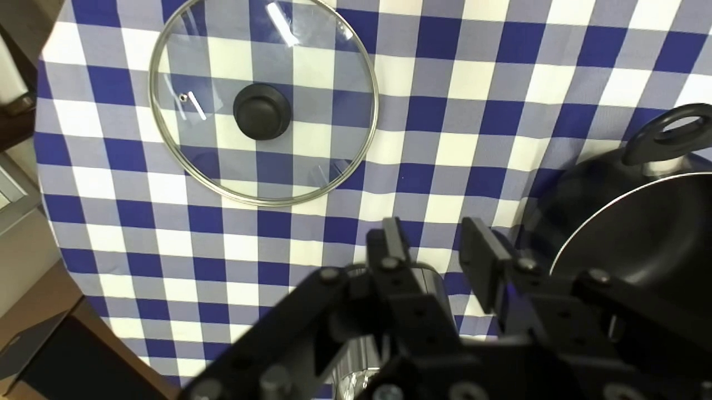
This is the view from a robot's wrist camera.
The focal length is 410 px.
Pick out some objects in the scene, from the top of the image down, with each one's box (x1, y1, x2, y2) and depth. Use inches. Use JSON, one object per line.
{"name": "glass pot lid", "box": [149, 0, 378, 206], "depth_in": 16.2}
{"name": "blue white checkered tablecloth", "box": [35, 0, 712, 384], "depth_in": 18.2}
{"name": "black cooking pot", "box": [520, 104, 712, 316], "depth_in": 20.5}
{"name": "cardboard box", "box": [0, 263, 179, 400], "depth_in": 30.8}

